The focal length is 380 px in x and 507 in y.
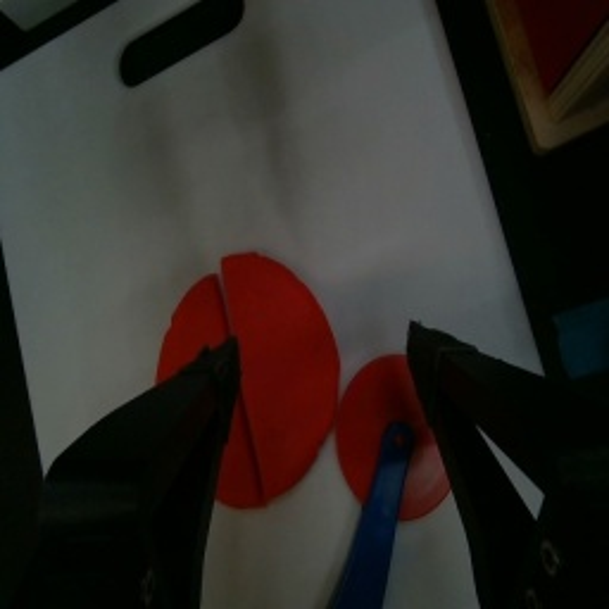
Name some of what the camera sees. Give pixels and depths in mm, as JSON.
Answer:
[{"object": "white board", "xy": [310, 167], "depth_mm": 201}, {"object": "blue handle", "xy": [381, 515], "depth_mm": 174}]

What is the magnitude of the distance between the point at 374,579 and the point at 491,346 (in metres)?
0.100

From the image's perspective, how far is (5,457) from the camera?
215 mm

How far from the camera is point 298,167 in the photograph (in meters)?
0.202

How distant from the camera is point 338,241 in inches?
7.70

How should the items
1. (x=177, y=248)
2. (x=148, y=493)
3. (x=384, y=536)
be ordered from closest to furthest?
(x=148, y=493), (x=384, y=536), (x=177, y=248)

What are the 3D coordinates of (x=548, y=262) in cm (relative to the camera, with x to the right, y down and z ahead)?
(11.8, -1.4, 18.1)

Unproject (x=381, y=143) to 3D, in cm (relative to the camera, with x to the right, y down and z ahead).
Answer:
(3.9, -6.2, 19.6)

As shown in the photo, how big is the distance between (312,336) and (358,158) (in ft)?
0.245

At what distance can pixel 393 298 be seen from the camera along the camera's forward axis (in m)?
0.189

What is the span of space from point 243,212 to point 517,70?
0.491 feet

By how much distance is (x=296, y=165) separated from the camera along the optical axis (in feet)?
0.663

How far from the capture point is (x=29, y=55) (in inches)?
9.15

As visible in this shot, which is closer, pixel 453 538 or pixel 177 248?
pixel 453 538

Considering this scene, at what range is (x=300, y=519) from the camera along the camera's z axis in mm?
188

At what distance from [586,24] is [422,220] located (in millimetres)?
85

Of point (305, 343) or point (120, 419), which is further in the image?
point (305, 343)

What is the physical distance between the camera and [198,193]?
209mm
